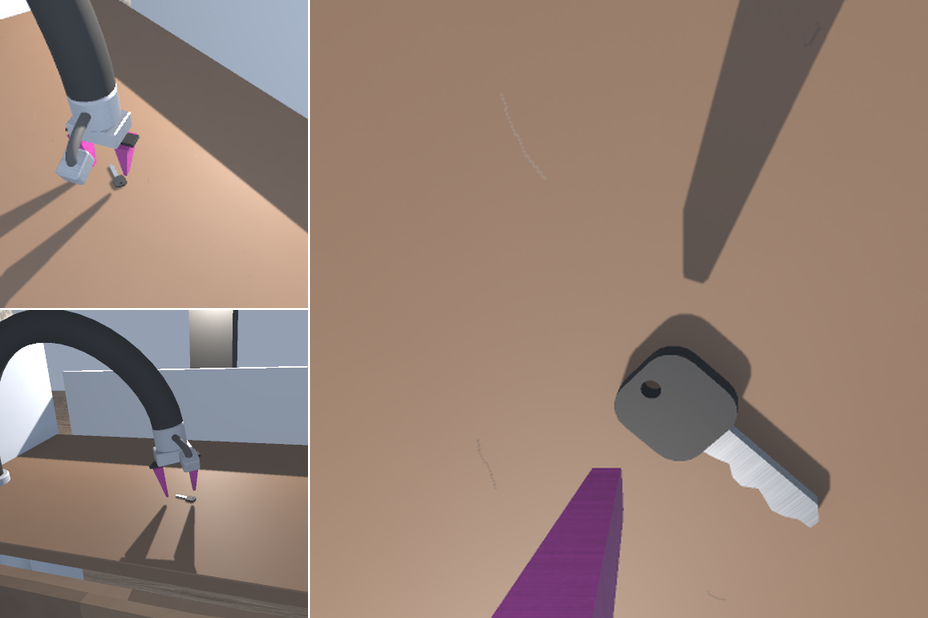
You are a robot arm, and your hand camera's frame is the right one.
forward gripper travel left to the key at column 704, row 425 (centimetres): 1.3
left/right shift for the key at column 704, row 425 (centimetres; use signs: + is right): -1.3
